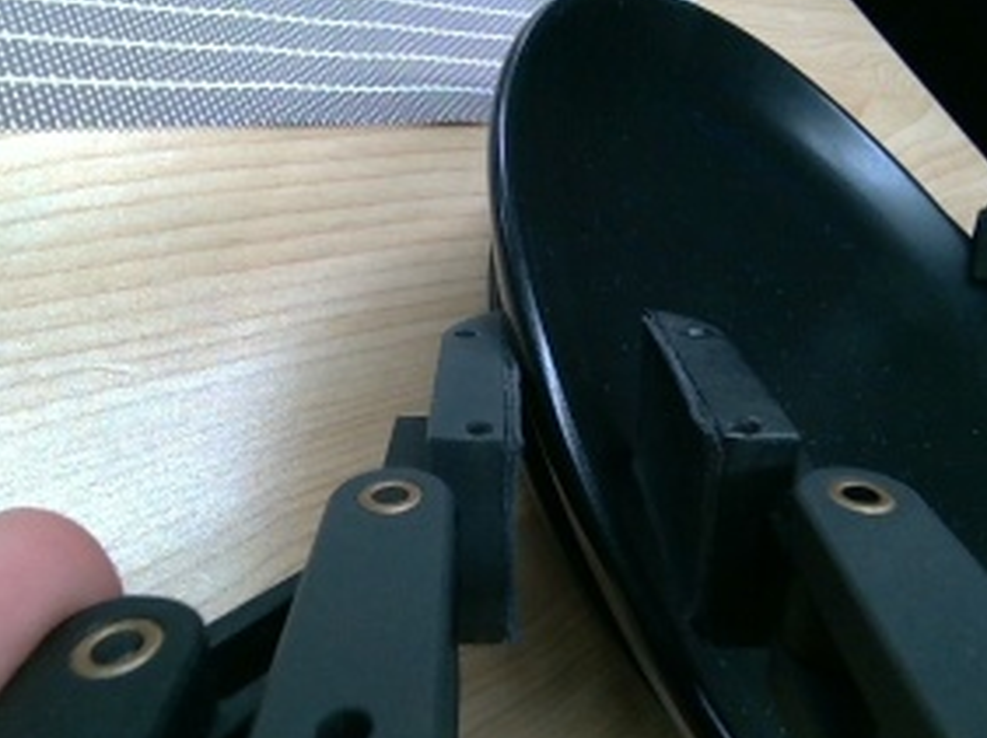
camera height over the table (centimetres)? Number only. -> 13.3
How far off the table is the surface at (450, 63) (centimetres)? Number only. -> 0.0
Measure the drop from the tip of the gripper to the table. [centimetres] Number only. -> 5.2
